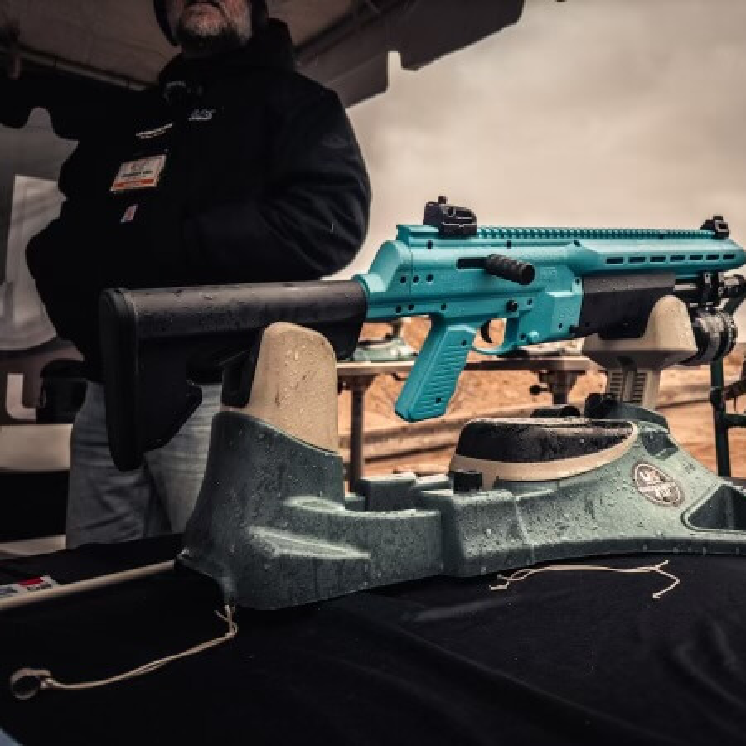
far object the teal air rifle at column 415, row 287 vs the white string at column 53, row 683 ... The teal air rifle
